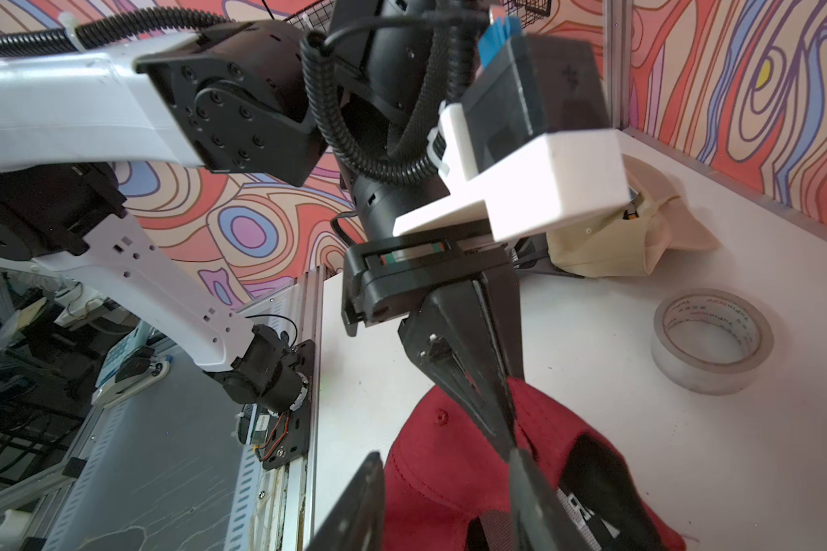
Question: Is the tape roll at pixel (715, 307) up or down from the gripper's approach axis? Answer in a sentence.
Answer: Move the gripper down.

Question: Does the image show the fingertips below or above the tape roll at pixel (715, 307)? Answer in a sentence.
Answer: The fingertips appear below the tape roll at pixel (715, 307) in the image.

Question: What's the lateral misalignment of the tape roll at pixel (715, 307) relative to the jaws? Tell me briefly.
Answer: About 30.0 cm to the right.

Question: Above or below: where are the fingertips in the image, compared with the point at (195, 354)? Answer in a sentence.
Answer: The fingertips appear below the point at (195, 354) in the image.

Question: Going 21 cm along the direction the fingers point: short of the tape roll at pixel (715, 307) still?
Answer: yes

